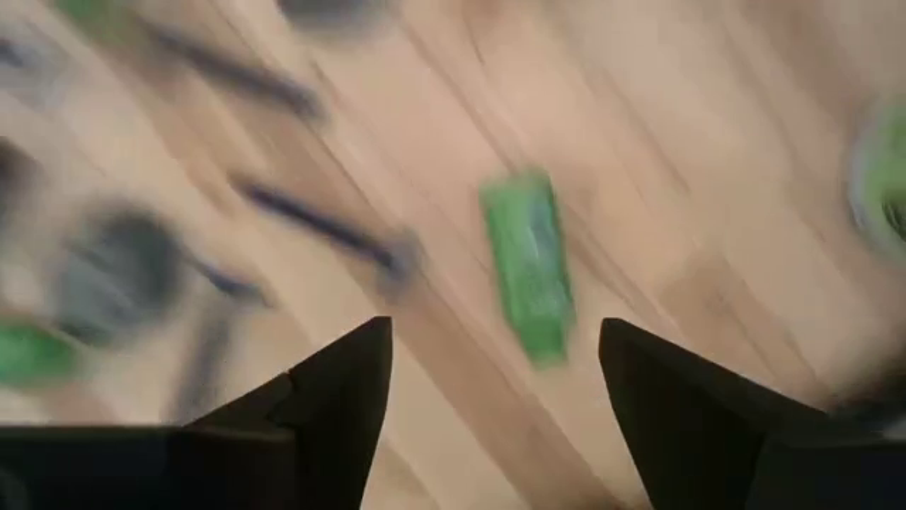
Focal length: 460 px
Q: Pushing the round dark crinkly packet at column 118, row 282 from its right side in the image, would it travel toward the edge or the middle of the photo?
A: The edge
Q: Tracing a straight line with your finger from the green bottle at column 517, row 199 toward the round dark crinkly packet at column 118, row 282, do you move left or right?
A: Left
